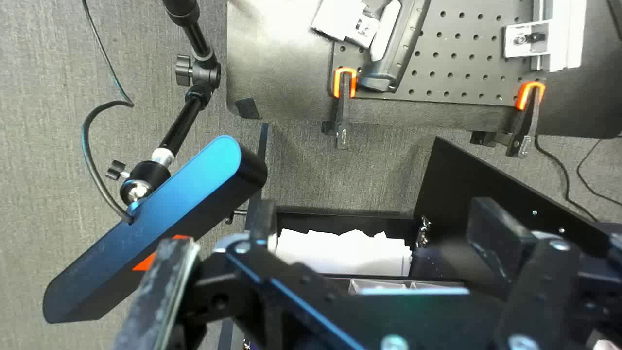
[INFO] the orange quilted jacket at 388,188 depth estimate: no orange quilted jacket visible
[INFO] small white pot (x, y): no small white pot in this image
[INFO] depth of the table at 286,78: 47.8 centimeters
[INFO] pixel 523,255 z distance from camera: 12.5 centimeters
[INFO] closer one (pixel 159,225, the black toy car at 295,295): not found
